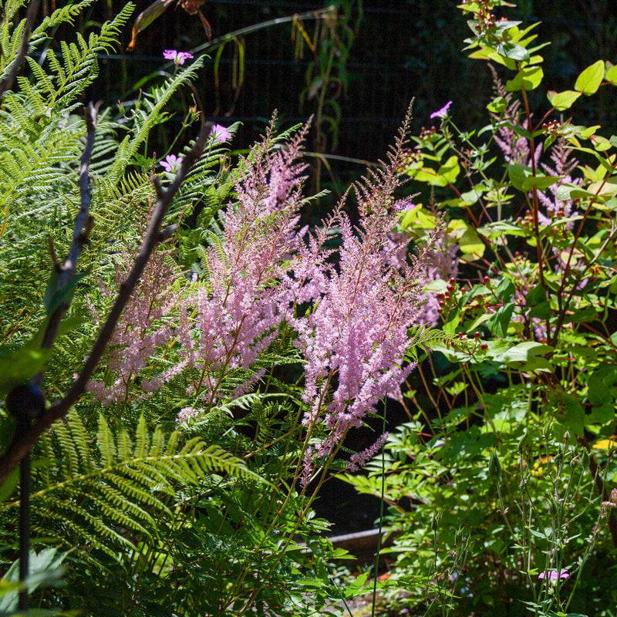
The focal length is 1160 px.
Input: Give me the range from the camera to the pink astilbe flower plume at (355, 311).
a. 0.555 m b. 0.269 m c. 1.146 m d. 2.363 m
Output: c
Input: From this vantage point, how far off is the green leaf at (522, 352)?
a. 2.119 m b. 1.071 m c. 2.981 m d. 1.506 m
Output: d
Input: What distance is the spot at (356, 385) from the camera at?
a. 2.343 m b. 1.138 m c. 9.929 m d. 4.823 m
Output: b
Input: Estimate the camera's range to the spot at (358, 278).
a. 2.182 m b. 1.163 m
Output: b
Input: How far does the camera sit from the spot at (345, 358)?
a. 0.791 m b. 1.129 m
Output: b
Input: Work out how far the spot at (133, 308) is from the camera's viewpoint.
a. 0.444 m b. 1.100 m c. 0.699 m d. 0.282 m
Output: b
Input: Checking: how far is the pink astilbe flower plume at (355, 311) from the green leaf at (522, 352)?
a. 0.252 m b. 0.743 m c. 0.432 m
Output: c
